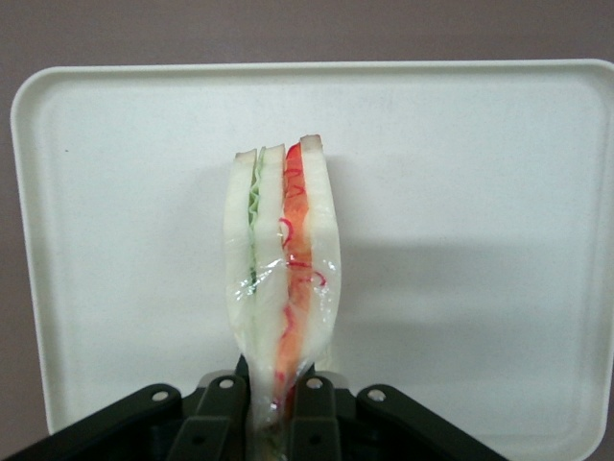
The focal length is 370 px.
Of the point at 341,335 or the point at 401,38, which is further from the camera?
the point at 341,335

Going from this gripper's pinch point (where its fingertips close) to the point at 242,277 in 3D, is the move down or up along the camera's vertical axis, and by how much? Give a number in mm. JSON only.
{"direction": "up", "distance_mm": 37}

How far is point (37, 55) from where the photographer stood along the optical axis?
0.761ft

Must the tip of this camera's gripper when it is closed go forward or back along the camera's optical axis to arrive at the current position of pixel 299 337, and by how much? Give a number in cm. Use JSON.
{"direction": "back", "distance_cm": 3.5}

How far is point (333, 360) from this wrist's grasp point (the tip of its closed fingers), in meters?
0.103

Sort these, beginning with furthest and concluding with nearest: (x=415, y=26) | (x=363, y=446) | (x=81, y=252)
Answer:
(x=81, y=252), (x=415, y=26), (x=363, y=446)

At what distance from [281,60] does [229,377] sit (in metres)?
0.190

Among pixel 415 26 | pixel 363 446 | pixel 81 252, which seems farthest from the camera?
pixel 81 252

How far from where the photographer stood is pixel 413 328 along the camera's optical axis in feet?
0.829

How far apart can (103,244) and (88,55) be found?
12.0 cm

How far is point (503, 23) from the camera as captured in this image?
225 millimetres

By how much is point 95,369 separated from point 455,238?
0.864 feet

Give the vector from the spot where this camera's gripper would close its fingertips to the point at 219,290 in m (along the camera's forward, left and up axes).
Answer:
(0.087, 0.049, 0.015)

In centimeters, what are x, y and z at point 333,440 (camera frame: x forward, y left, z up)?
(8.6, -0.5, -4.7)

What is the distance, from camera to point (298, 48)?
229 mm

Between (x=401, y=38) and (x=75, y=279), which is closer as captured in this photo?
(x=401, y=38)

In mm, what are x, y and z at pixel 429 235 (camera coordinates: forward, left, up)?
(243, -78, 0)

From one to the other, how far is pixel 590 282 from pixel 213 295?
9.95 inches

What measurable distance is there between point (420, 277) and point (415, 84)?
122 mm

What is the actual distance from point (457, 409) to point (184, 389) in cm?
19.3

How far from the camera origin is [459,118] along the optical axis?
23.3cm

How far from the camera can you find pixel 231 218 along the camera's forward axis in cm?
14.9

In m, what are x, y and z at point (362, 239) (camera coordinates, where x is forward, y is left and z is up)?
(0.244, -0.034, -0.003)

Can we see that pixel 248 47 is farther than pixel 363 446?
Yes

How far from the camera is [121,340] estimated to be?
25.6cm

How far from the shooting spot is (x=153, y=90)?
23.2 cm

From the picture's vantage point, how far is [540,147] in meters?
0.235
